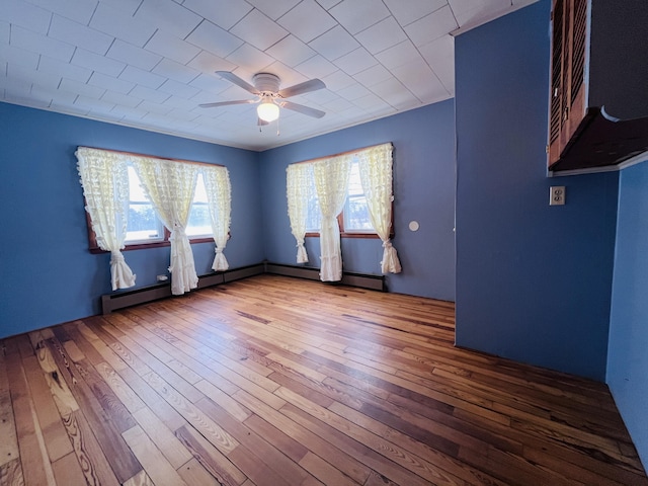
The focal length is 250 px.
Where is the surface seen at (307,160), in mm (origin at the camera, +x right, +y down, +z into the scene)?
(-295, -1458, 4402)

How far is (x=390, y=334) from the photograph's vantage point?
2.43 metres

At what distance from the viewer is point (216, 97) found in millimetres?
2785

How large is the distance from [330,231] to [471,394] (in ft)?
9.47

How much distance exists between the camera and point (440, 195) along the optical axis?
10.4 feet

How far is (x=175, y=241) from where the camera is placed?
3.85 metres

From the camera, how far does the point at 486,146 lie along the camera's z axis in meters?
1.93

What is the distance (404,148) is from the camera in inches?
133

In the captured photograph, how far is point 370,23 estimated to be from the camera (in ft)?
5.85

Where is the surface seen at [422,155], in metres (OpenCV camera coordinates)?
(1.29, -1.15, 3.26)

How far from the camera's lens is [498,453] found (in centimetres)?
120

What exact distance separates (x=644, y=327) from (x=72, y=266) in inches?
197

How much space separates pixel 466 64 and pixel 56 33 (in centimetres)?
301

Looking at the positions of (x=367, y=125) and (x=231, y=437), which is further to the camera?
(x=367, y=125)

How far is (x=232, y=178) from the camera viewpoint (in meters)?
4.72

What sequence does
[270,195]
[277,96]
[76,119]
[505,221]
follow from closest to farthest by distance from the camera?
[505,221] → [277,96] → [76,119] → [270,195]

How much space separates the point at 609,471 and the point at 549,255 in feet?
3.87

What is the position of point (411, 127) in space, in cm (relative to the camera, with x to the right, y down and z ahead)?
(117, -154, 332)

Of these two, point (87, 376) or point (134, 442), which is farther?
point (87, 376)

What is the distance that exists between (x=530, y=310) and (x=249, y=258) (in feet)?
14.6

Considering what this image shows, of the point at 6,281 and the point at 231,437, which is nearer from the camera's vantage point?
the point at 231,437

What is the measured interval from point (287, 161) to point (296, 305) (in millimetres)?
2770

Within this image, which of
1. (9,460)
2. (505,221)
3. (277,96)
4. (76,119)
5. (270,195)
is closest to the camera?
(9,460)
